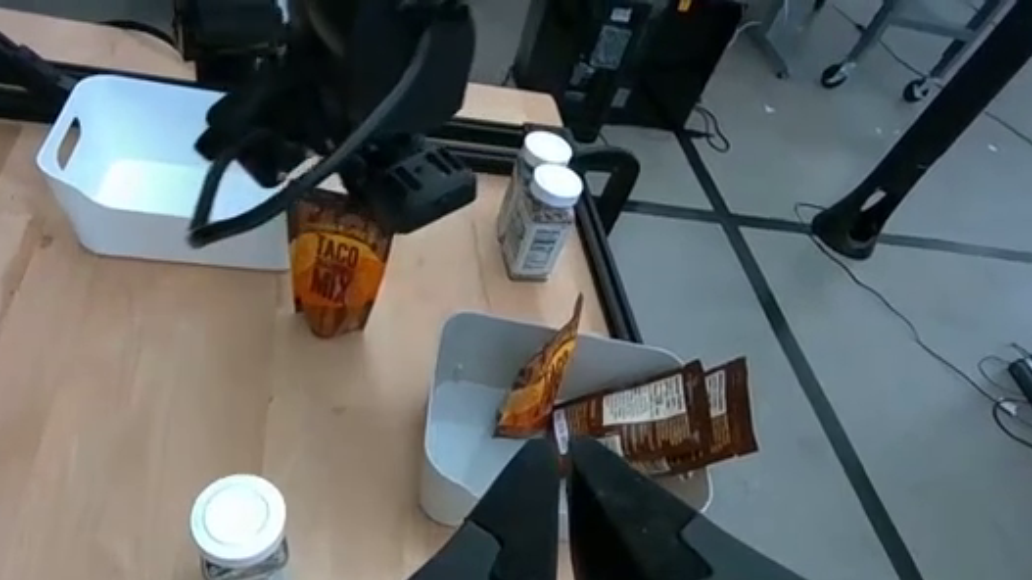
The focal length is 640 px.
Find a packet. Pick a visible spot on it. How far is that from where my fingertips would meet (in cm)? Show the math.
Where the fingertips would meet: at (551, 463), depth ≈ 10.9 cm
Packet: at (337, 238), depth ≈ 45.3 cm
Forward = object depth − fingertip depth = 45.3 − 10.9 = 34.4 cm
Right of the fingertips ≈ -11.9 cm
Down from the fingertips ≈ -10.2 cm
Distance = √(forward² + right² + down²) = √(34.4² + (-11.9)² + (-10.2)²) = 37.8 cm
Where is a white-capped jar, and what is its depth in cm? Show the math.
Location: (237, 508)
Edges: (195, 539), (283, 534)
Size in the image = √((283 − 195)² + (539 − 534)²) = 88 px
True size ≈ 4.0 cm
Depth = focal length × true size ÷ size in the image = 640 × 4.0 ÷ 88 = 29.1 cm
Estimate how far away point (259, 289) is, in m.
0.531
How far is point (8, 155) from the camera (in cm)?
55.3
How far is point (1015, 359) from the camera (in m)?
2.151
